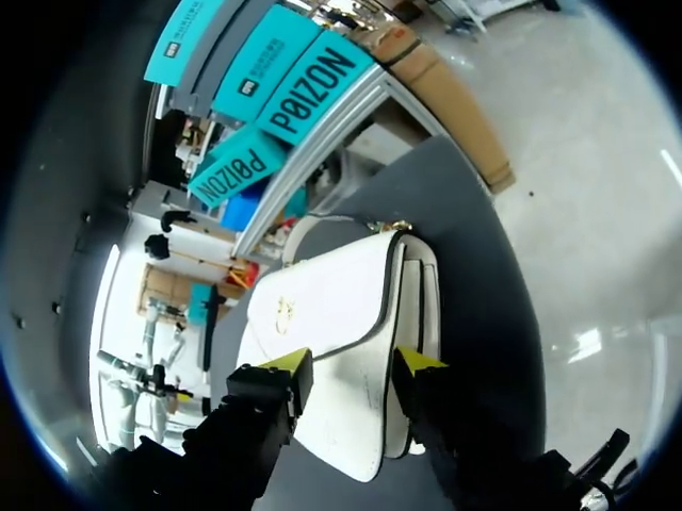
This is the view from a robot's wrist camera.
what depth is pixel 333,160 at
Answer in m. Answer in JSON. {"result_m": 1.157}
Find the distance between pixel 165,298 and the camera. Answer in m. Answer in JSON. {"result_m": 2.503}
What's farther from the viewpoint: pixel 222,373 or pixel 327,224? Answer in JSON. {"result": "pixel 222,373"}
Based on this photo, what's the distance between pixel 306,185 and pixel 333,160 (m)? Answer in JSON. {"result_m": 0.301}
Is distance camera to pixel 306,185 smaller than 3.3 m? Answer in JSON. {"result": true}
what is distance of pixel 517,417 to the camera
Answer in m. Answer in JSON. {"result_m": 0.070}
